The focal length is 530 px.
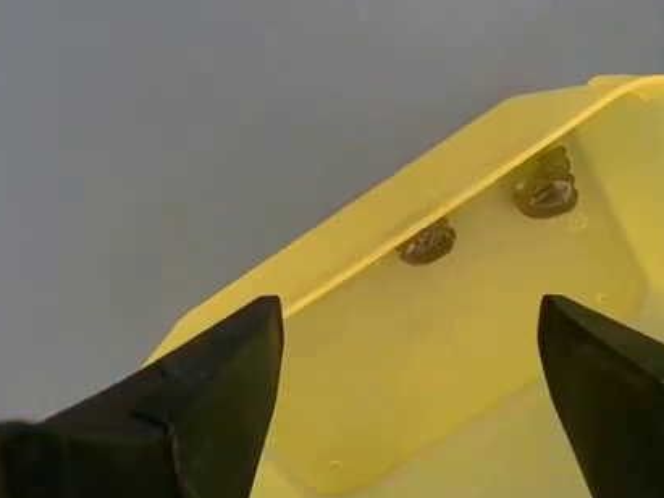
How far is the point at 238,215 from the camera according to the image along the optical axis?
18.7 centimetres

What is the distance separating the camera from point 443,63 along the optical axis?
17.1 cm

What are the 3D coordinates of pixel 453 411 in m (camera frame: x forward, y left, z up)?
(0.219, -0.051, -0.068)

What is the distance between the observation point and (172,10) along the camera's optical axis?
16.3cm

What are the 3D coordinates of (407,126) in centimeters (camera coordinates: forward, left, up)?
(17.8, -2.6, 4.2)

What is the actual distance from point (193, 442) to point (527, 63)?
0.160m

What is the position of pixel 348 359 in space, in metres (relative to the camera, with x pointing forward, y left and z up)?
(0.208, -0.007, -0.043)

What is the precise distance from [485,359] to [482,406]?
0.075 feet

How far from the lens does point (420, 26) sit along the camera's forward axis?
0.547 ft

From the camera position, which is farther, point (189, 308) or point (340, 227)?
point (189, 308)

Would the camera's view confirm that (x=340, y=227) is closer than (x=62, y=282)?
Yes

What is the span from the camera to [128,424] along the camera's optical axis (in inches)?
2.34

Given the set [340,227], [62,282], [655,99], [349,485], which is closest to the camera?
[655,99]

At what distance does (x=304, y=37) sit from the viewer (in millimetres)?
167

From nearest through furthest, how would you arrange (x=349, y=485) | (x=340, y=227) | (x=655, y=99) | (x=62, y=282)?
(x=655, y=99)
(x=340, y=227)
(x=62, y=282)
(x=349, y=485)

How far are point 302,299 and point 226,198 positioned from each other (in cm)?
7.2

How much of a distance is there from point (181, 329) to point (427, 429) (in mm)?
110

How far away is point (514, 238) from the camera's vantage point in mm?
193

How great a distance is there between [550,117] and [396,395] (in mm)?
130

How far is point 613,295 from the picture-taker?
0.203 m

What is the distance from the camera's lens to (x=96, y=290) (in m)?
0.195

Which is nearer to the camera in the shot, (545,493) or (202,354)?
(202,354)

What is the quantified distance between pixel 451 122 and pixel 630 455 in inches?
4.95
